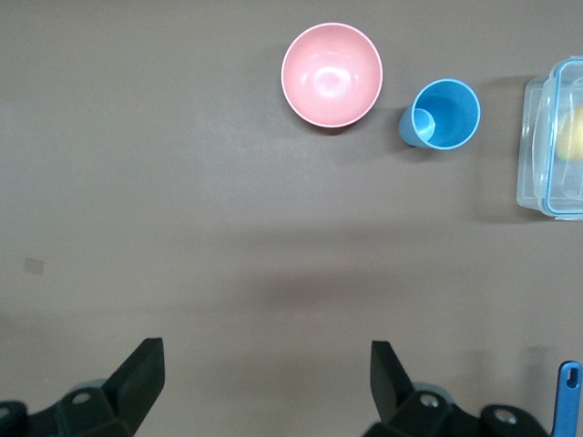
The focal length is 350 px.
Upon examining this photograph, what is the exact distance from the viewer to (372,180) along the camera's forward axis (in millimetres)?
534

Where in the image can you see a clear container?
(554,137)

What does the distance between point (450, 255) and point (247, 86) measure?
0.402 m

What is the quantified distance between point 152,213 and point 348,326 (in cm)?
35.5

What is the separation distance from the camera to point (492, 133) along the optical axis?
0.524 m

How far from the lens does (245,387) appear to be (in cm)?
57.6

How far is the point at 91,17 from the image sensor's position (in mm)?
510

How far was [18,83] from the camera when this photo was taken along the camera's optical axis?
0.522 meters

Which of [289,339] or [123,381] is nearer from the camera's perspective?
[123,381]

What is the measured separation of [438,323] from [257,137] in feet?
1.340

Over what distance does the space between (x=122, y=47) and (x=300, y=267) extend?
0.421m

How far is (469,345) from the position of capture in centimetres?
56.4

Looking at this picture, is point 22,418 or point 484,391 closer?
point 22,418

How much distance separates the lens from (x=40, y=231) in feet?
1.800

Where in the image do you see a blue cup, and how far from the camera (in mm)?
[444,114], 488 mm

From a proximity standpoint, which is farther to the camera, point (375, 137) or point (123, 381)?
point (375, 137)

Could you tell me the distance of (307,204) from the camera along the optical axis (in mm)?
539

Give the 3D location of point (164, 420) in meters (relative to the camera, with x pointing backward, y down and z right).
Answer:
(-0.585, 0.336, -0.217)

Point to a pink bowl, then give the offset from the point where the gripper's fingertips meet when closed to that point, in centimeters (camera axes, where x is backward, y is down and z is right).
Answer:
[332, 73], offset (-34.0, -27.0, 6.6)

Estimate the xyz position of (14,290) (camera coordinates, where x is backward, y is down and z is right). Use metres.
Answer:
(-0.561, 0.114, -0.449)
